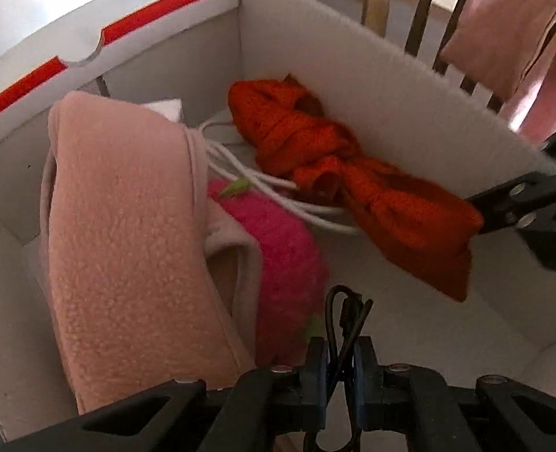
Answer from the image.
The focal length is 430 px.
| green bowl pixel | Green bowl not visible. |
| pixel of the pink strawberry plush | (279, 252) |
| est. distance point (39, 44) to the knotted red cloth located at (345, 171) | 0.399 metres. |
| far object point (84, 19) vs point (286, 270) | Point (84, 19). |
